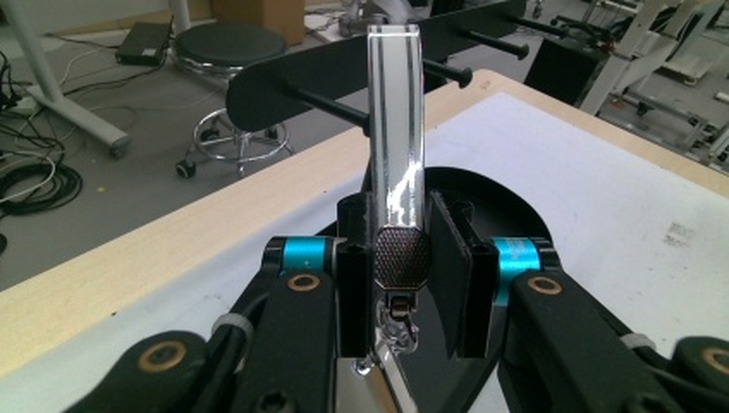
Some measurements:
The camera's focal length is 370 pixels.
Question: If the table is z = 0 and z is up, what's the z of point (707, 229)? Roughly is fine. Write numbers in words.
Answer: zero centimetres

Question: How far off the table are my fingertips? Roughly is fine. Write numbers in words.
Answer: seventeen centimetres

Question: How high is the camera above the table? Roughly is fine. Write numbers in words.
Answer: twenty-five centimetres

